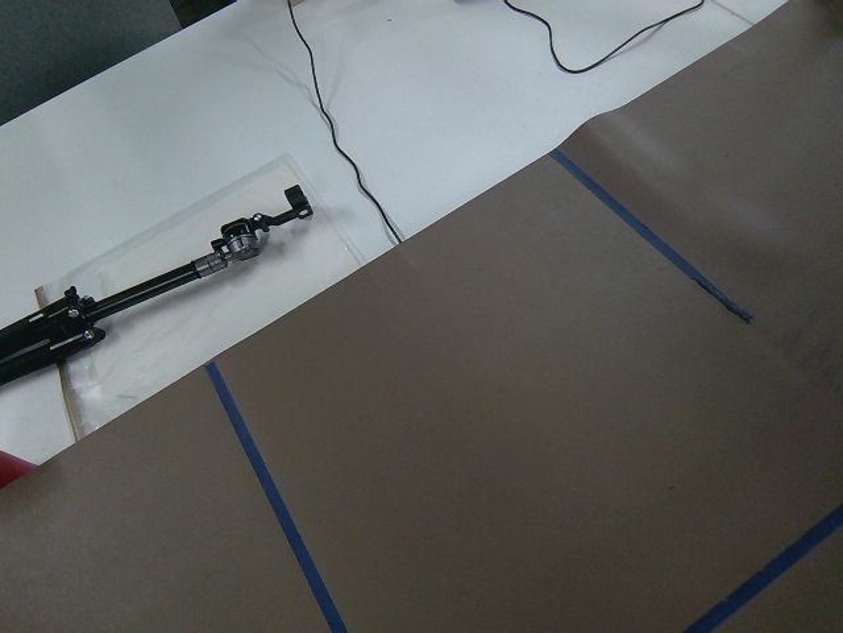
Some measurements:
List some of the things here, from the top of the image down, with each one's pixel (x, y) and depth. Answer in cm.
1. blue tape strip: [606, 198], 59.2 cm
2. black tripod: [65, 327], 71.5 cm
3. clear plastic bag: [149, 346], 72.0 cm
4. red object: [12, 468], 59.2 cm

